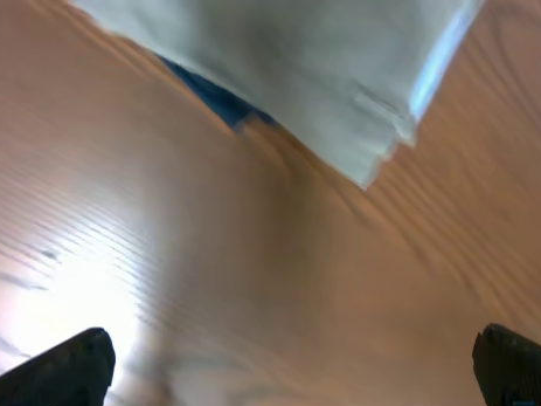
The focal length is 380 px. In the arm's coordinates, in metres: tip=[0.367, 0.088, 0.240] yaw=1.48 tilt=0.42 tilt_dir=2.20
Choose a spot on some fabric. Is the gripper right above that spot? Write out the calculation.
Fabric: pixel (324, 60)
Spot straight below the gripper: (200, 199)
Offset right in the image ~ 0.085 m
Offset up in the image ~ 0.108 m
Image right, in the arm's axes = (cos(yaw), sin(yaw)) = (cos(1.48), sin(1.48)) = (0.091, 0.996)
Image up, in the arm's axes = (-sin(yaw), cos(yaw)) = (-0.996, 0.091)
Move = offset right * image right + offset up * image up = 0.085 * (0.091, 0.996) + 0.108 * (-0.996, 0.091) = (-0.100, 0.094) m
New position = tip + move = (0.367, 0.088) + (-0.100, 0.094) = (0.267, 0.182) m
Distance to move = sqrt((-0.100)**2 + 0.094**2) = 0.137 m
Lined up (within 0.02 m)? 0.137 >= 0.02, so no
